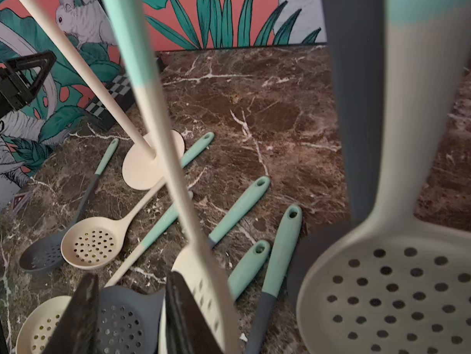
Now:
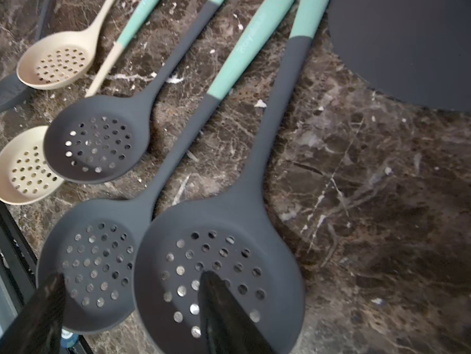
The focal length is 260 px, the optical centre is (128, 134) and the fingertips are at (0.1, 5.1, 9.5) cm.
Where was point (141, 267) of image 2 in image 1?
out of view
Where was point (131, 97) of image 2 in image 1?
[146, 295]
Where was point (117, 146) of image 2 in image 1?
[130, 341]
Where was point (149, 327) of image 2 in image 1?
out of view
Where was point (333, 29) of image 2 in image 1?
[290, 294]
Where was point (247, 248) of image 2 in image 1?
out of view
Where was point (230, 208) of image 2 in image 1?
out of view
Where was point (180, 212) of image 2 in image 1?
out of view
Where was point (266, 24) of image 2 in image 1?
[248, 271]
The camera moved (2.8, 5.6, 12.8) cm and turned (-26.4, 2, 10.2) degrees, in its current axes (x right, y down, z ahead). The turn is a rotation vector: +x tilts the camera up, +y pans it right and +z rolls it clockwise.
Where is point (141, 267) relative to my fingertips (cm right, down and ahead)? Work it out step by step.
Same point in image 1: out of view, so can't triangulate
Depth ≈ 18.5 cm
Right of the camera ≈ 1.0 cm
Down from the camera ≈ 8.8 cm
From the fingertips = (right, down, depth) - fingertips = (1.0, 8.8, 18.5) - (0.1, 5.1, 9.5) = (0.9, 3.7, 9.0) cm
Would closing now pinch that exact spot? no
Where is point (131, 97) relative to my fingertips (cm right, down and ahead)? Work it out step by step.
Same point in image 1: (146, 295)
Lens distortion: small, but non-square pixels can throw off triangulation
Depth ≈ 27.2 cm
Right of the camera ≈ 0.3 cm
Down from the camera ≈ -3.7 cm
From the fingertips = (right, down, depth) - fingertips = (0.3, -3.7, 27.2) - (0.1, 5.1, 9.5) = (0.2, -8.8, 17.7) cm
Would closing now pinch that exact spot? no
